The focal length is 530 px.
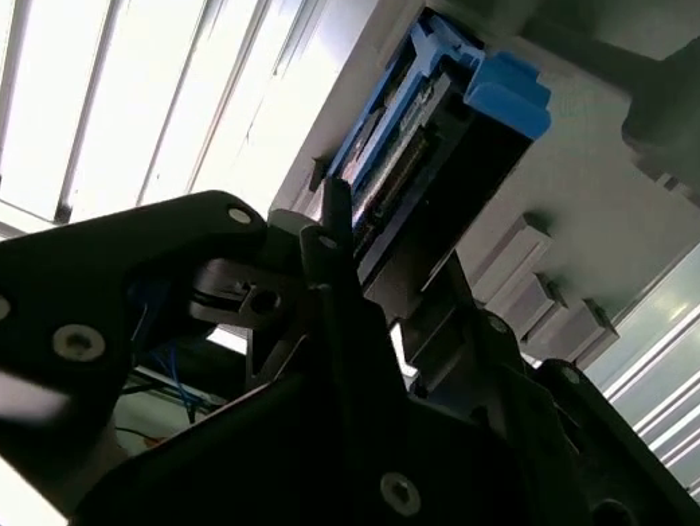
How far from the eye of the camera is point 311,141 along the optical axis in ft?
0.883

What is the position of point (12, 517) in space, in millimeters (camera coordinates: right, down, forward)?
(-43, 32, 65)

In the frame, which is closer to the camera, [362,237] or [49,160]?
[362,237]

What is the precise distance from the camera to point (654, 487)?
95 millimetres

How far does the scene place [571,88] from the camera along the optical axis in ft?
0.817

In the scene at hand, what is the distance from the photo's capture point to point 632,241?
0.946 ft

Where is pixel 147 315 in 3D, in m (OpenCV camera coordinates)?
(-0.036, 0.009, 0.094)

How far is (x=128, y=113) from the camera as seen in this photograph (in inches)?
10.58

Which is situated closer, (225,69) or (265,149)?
(225,69)

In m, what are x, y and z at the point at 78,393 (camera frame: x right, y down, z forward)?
(-0.032, 0.016, 0.062)

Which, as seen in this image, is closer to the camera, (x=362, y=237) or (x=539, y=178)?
(x=362, y=237)

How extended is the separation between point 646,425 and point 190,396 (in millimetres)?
1047

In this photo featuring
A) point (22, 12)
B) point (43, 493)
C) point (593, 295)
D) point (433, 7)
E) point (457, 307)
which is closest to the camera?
point (43, 493)

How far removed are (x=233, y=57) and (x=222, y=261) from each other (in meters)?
0.182

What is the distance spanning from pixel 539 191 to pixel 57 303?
0.817 ft

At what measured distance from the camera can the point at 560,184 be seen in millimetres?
273

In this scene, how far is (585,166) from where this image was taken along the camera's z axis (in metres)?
0.268

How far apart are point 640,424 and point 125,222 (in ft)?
1.258

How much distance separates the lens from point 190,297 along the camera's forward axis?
0.342 ft

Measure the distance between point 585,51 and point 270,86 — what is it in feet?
0.479

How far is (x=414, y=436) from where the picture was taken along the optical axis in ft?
0.262

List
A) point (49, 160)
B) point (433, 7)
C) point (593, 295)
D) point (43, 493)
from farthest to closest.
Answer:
1. point (593, 295)
2. point (49, 160)
3. point (433, 7)
4. point (43, 493)

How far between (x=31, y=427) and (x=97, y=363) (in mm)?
11
